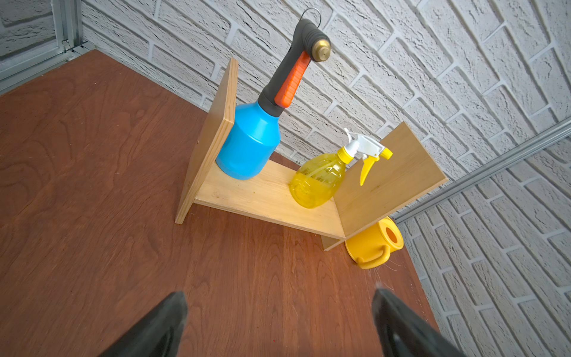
<question>distance left right from fingers to the blue pump sprayer at (250, 144)? Roughly is fine. Reply in plain English.</question>
<answer>5 centimetres left or so.</answer>
<question>How far must the end effector move forward until its tips are level with the blue pump sprayer at (250, 144)? Roughly is fine. Reply in plain English.</question>
<answer>24 centimetres or so.</answer>
<question>What's the remaining forward stroke to the yellow trigger bottle at (317, 182)? Roughly is fine. Reply in plain English.</question>
<answer>Estimated 29 centimetres.</answer>
<question>State the lateral offset of the yellow trigger bottle at (317, 182) with respect to the gripper tips. Roughly is fine. Reply in plain English.</question>
<answer>About 7 centimetres right.</answer>
